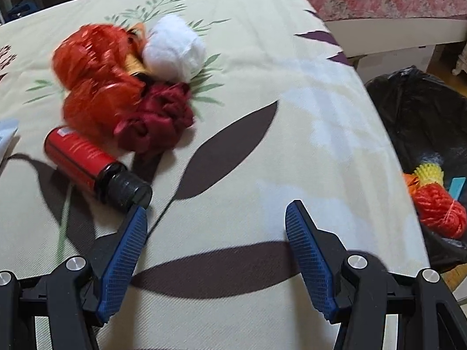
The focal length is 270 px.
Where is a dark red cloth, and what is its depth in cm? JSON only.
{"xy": [154, 129], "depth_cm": 13.7}
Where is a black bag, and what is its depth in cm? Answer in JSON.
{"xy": [431, 122], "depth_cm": 31.6}
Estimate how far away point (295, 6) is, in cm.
28.8
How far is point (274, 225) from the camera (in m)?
0.121
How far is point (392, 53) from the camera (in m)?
0.992
